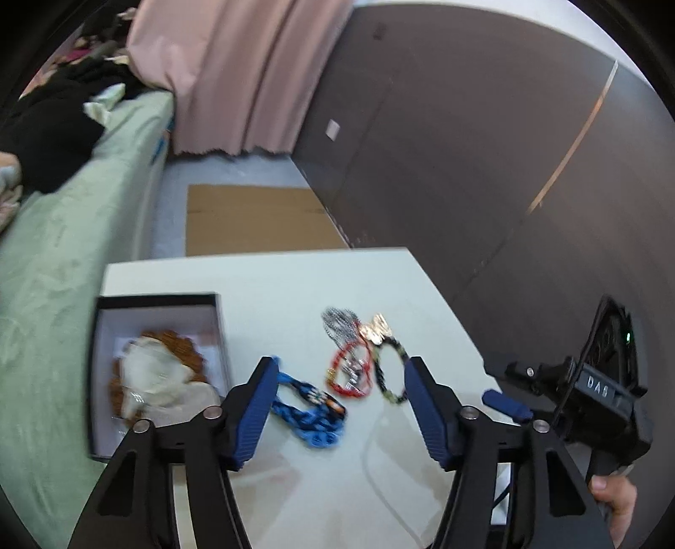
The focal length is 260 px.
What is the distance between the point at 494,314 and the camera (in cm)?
60.1

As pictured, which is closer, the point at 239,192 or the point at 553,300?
the point at 553,300

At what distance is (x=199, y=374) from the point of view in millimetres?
164

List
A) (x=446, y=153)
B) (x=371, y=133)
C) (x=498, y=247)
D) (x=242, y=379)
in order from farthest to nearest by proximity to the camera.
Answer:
(x=371, y=133) > (x=446, y=153) > (x=498, y=247) > (x=242, y=379)

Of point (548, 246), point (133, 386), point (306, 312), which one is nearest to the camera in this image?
point (133, 386)

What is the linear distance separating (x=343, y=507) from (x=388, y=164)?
0.966 m

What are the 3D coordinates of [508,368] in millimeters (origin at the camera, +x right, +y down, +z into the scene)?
(117, 52, 148)

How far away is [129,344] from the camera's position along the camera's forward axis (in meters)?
0.147

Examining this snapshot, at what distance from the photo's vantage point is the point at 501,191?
53.8 cm

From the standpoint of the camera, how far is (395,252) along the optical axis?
39.8 cm

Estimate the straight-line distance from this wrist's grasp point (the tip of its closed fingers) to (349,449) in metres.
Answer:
0.112

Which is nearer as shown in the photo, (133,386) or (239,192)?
(133,386)

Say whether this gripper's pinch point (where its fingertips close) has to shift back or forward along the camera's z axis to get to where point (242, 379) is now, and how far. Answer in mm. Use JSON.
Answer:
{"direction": "forward", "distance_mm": 66}

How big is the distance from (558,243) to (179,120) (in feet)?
4.878

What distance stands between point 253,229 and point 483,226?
81.7cm

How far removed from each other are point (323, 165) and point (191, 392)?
128.8 cm

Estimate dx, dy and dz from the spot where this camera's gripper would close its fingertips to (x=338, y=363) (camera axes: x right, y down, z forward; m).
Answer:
(-0.001, 0.032, 0.111)

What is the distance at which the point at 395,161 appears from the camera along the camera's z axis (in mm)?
827

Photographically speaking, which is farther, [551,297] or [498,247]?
[498,247]

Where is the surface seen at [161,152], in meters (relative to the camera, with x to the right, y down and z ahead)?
(-0.670, -0.531, 0.697)

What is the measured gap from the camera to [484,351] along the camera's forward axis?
2.069 ft

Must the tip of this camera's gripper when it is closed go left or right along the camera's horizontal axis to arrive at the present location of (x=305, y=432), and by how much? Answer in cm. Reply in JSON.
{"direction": "left", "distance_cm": 2.6}

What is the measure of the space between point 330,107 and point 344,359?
1.341 metres

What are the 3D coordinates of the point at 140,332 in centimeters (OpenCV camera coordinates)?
(-16.2, 3.2, 16.3)

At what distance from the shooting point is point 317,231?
3.627 ft

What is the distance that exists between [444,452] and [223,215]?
3.597 ft

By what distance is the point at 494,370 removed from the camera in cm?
15.5
